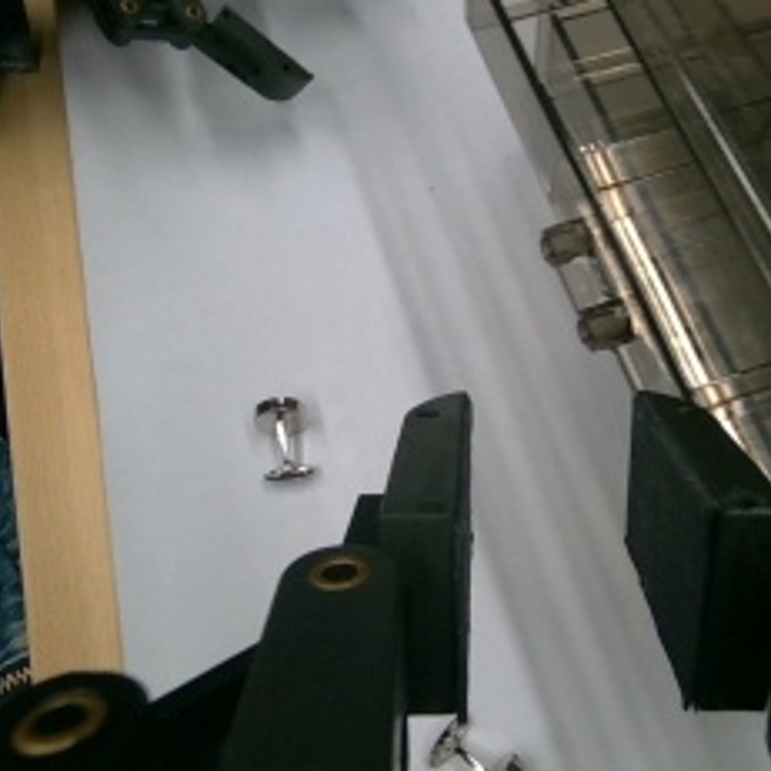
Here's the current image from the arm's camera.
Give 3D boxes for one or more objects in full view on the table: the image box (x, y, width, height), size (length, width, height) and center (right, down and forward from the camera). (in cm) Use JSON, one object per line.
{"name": "silver metal cufflink", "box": [257, 397, 60, 84], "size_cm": [2.4, 1.5, 1.7], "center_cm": [-3.5, 1.9, 25.8]}

